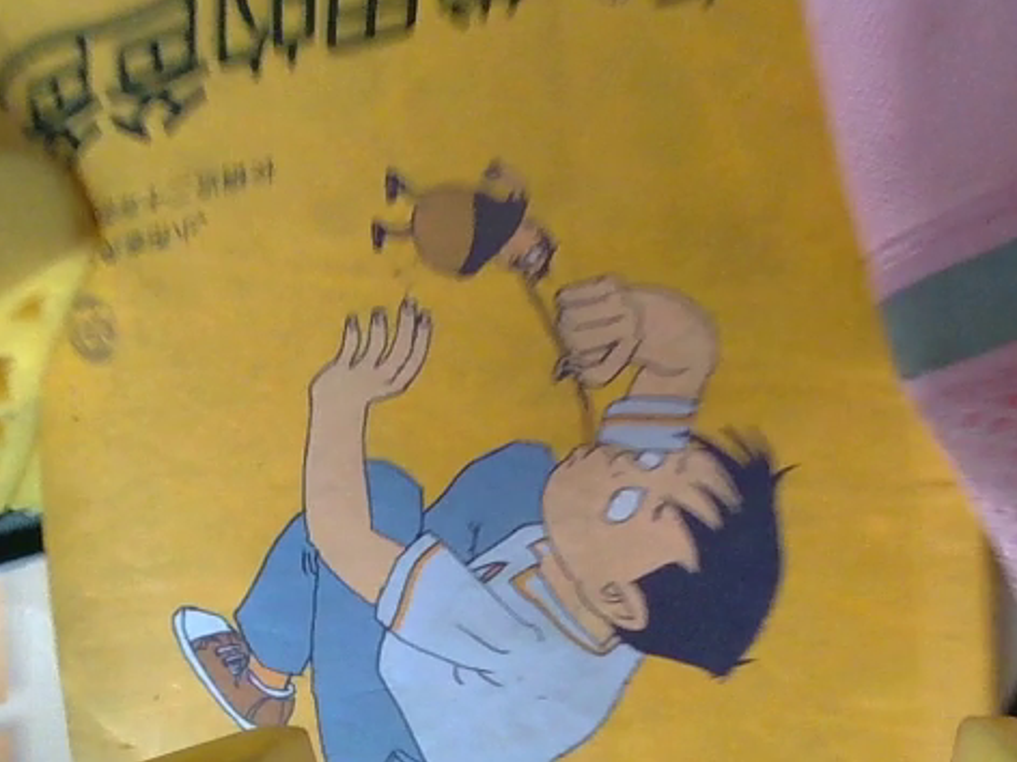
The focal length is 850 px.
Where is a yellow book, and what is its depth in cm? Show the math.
Pixel: (850, 745)
Edges: (42, 443), (927, 443)
Apparent size = 927 − 42 = 885 px
Actual size ≈ 13.4 cm
Distance = focal length × actual size ÷ apparent size = 850 × 13.4 ÷ 885 = 12.9 cm
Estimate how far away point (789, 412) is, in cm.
12.0
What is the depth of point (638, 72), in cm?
11.4
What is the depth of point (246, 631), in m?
0.13
